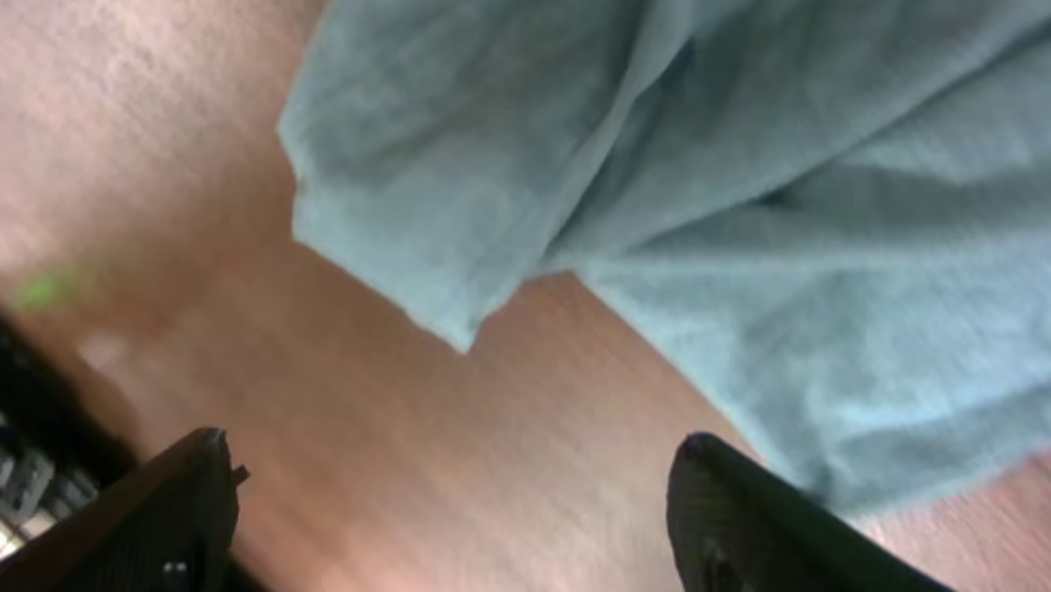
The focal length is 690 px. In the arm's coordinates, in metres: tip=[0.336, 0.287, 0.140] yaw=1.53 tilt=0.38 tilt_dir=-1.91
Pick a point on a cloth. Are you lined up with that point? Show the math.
Cloth: pixel (720, 69)
Spot straight below the gripper: (587, 239)
Error right in the picture: about 0.027 m
Error up in the picture: about 0.042 m
Picture right, in the arm's axes = (cos(yaw), sin(yaw)) = (cos(1.53), sin(1.53)) = (0.041, 0.999)
Picture up, in the arm's axes = (-sin(yaw), cos(yaw)) = (-0.999, 0.041)
Move = error right * picture right + error up * picture up = 0.027 * (0.041, 0.999) + 0.042 * (-0.999, 0.041) = (-0.041, 0.029) m
New position = tip + move = (0.336, 0.287) + (-0.041, 0.029) = (0.295, 0.316) m
Distance to move = sqrt((-0.041)^2 + 0.029^2) = 0.050 m
Lined up (within 0.02 m)? 0.050 >= 0.02, so no
